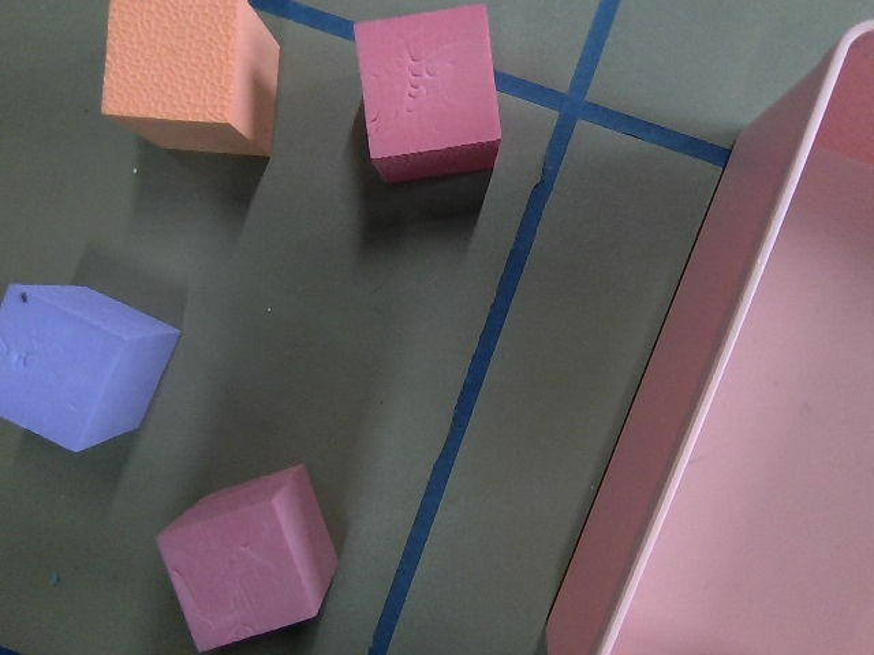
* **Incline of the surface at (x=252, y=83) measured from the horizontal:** 89°
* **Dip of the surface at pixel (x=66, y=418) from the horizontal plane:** 3°
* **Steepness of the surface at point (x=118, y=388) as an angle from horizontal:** 90°
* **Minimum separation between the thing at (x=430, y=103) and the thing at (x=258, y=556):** 16 cm
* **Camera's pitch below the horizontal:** 87°
